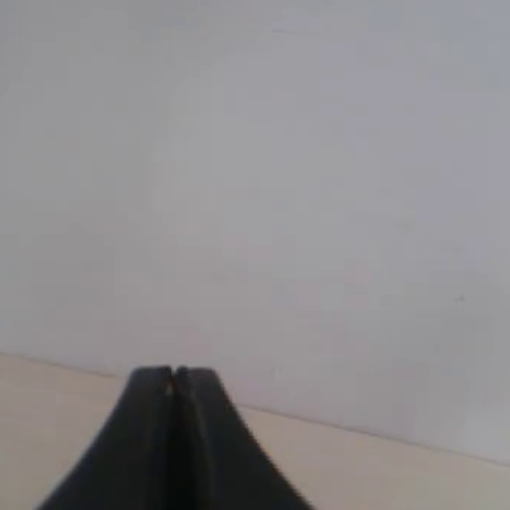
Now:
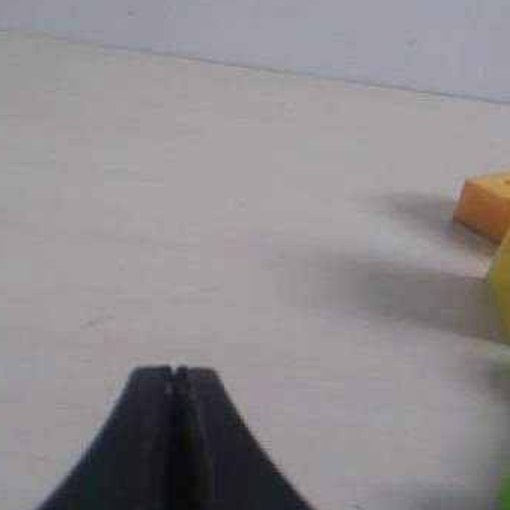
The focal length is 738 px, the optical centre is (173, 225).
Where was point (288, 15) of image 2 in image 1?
[164, 339]
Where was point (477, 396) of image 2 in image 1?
out of view
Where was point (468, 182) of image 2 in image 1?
out of view
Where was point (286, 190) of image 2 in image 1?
out of view
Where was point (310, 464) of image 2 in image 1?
out of view
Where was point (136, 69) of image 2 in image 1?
[17, 380]
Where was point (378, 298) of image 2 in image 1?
out of view
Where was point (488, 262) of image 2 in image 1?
out of view
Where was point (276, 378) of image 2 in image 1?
out of view
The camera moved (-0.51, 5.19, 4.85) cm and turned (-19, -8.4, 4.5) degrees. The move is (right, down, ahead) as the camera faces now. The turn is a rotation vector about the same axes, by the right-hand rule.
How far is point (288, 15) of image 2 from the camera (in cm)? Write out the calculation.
Same point in image 1: (164, 339)
Lens distortion: small
With the camera's turn undone = (164, 339) rotated by (19, 8.4, -4.5) degrees = (273, 88)
Shift in y = 88 - 15 = 73 px
Pixels from centre = 88 - 225 = -137 px
Depth = (focal length · move down - pixels from centre · move ahead) / shift = (738 · 5.19 - (-137) · 4.85) / 73 = (3830.22 - (-664.45)) / 73 = 4494.67 / 73 = 61.6 cm
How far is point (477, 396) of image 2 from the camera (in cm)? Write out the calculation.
Same point in image 1: out of view, so can't triangulate
Estimated depth ≈ 36.4 cm
